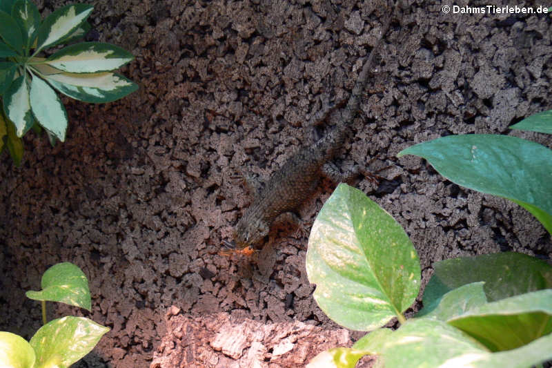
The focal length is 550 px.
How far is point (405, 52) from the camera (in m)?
0.402
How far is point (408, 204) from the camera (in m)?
0.403
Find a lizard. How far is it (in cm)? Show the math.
Pixel: (299, 172)
Edges: (239, 248), (390, 16)
Apparent size = √((390 − 239)² + (248 − 16)²) = 277 px
Actual size ≈ 22.4 cm
Distance = focal length × actual size ÷ apparent size = 550 × 22.4 ÷ 277 = 44.5 cm
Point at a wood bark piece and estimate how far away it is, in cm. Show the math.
Pixel: (241, 342)
Edges: (162, 342), (351, 342)
Apparent size = 351 − 162 = 189 px
Actual size ≈ 15.2 cm
Distance = focal length × actual size ÷ apparent size = 550 × 15.2 ÷ 189 = 44.2 cm
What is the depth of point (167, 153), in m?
0.477
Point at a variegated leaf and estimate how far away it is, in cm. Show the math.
Pixel: (92, 85)
Edges: (50, 83), (137, 88)
Apparent size = √((137 − 50)² + (88 − 83)²) = 87 px
Actual size ≈ 7.1 cm
Distance = focal length × actual size ÷ apparent size = 550 × 7.1 ÷ 87 = 44.9 cm
